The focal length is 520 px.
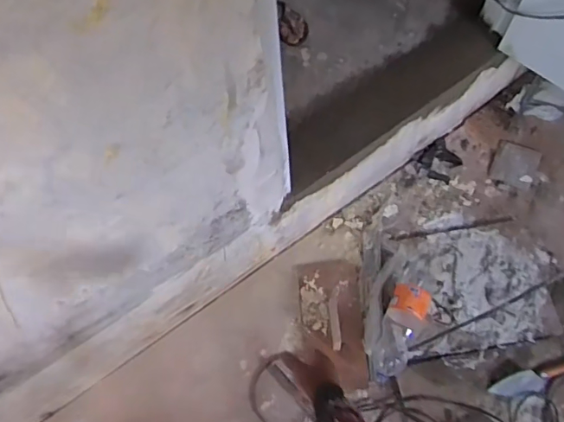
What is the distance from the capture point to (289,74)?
1549 mm

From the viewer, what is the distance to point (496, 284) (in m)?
1.74

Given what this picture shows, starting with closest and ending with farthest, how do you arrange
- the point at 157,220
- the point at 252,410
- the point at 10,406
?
the point at 157,220
the point at 10,406
the point at 252,410

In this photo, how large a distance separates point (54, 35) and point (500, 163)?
1588 millimetres

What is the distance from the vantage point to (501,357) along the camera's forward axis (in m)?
1.70

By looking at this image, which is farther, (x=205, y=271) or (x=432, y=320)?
(x=432, y=320)

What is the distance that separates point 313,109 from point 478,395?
105.1cm

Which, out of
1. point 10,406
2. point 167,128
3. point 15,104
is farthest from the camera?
point 10,406

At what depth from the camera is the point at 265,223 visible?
4.715 ft

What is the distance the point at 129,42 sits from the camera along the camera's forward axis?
2.152ft

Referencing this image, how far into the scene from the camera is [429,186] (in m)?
1.77

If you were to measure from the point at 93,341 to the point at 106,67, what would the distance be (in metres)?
0.87

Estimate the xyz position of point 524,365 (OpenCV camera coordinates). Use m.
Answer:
(0.781, 0.497, 1.674)

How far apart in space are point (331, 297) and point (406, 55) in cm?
76.3

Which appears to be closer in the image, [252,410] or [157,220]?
[157,220]

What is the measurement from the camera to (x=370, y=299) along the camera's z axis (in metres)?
1.62

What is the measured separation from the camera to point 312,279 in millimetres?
1641

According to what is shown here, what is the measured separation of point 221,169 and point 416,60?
0.82 m

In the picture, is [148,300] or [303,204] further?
[303,204]

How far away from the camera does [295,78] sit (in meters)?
1.54

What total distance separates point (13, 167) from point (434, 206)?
137.9cm

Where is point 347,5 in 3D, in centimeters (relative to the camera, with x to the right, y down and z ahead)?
(20.7, -65.1, 164.8)

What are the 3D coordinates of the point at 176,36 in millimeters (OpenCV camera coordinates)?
(-141, -232, 693)
